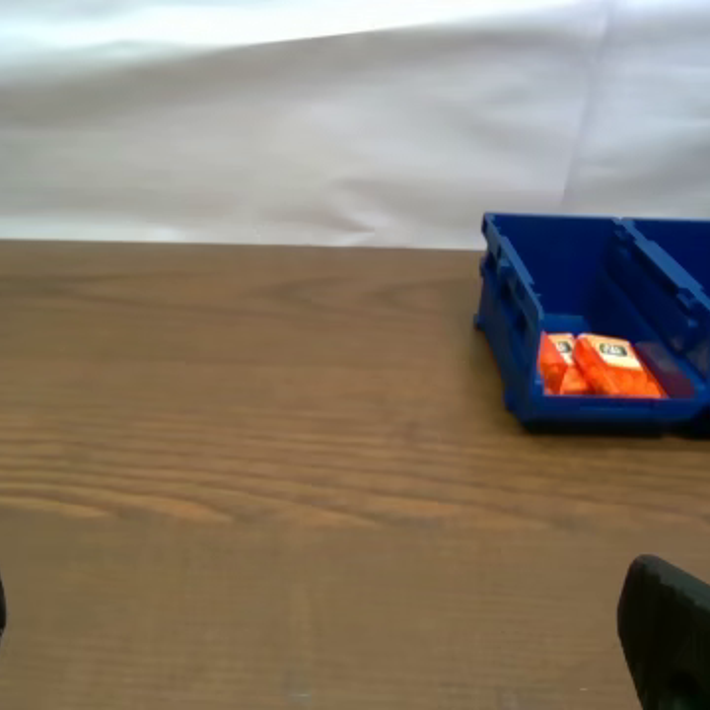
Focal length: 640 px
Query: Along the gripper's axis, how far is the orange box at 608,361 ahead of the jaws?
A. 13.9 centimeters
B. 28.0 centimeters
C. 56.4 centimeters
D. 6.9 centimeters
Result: B
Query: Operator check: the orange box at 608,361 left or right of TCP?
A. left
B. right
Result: B
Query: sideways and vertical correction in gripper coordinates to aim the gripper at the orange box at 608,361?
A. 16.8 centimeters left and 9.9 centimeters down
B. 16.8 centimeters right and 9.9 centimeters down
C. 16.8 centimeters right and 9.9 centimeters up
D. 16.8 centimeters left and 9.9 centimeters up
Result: B
